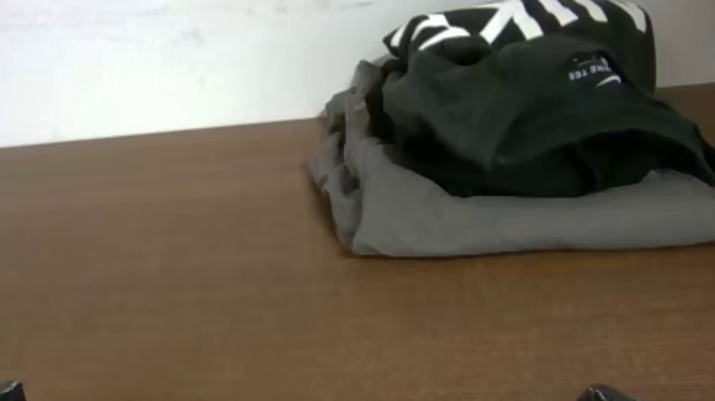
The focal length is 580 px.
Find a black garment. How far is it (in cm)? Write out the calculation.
Location: (521, 116)
Endpoints: (371, 114), (651, 88)
Size in the image = √((651 − 371)² + (114 − 88)²) = 281 px
Actual size ≈ 20.4 cm
Distance from the camera = focal length × actual size / size in the image = 580 × 20.4 / 281 = 42.1 cm
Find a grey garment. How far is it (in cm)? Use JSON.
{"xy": [398, 218], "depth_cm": 38.5}
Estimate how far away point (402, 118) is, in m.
0.411
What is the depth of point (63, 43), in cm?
57.0
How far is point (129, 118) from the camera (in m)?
0.613
